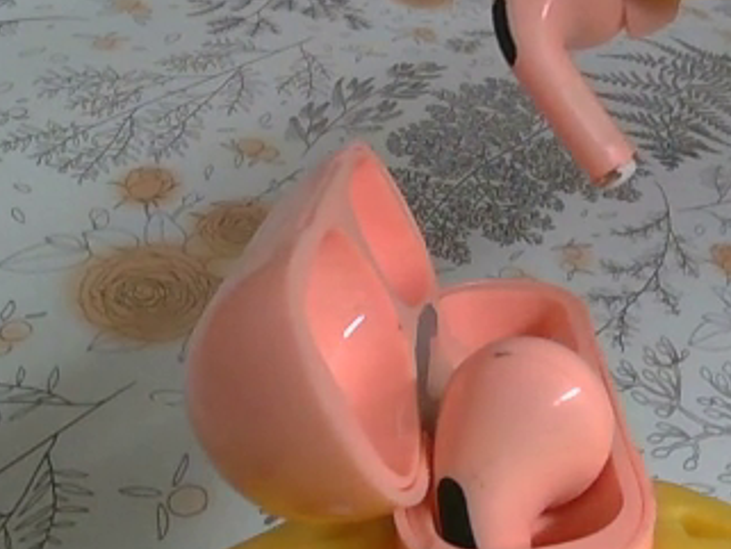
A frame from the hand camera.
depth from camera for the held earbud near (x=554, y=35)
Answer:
Roughly 0.095 m.
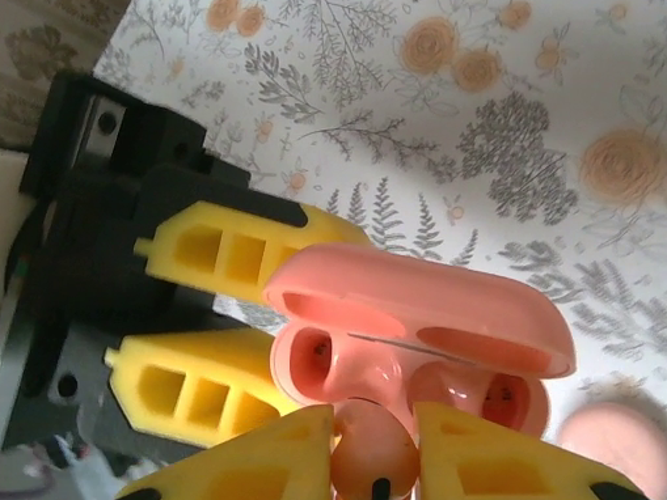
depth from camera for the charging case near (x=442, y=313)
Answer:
Roughly 0.087 m.
